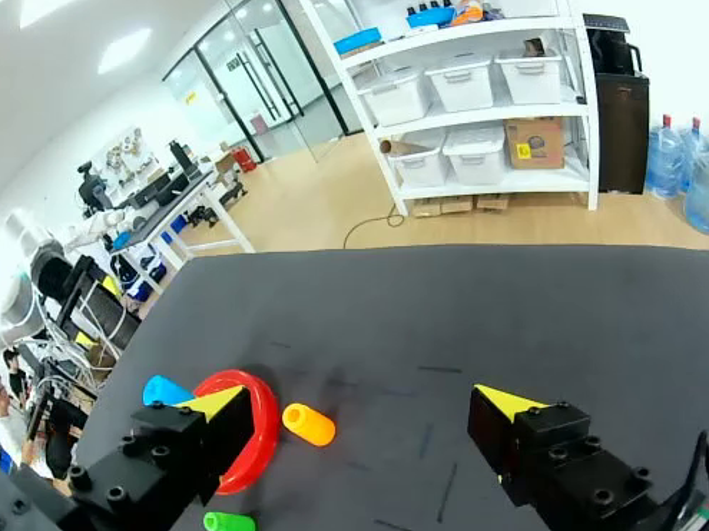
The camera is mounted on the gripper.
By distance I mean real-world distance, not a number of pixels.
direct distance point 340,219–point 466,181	910 mm.
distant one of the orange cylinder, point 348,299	Point 348,299.
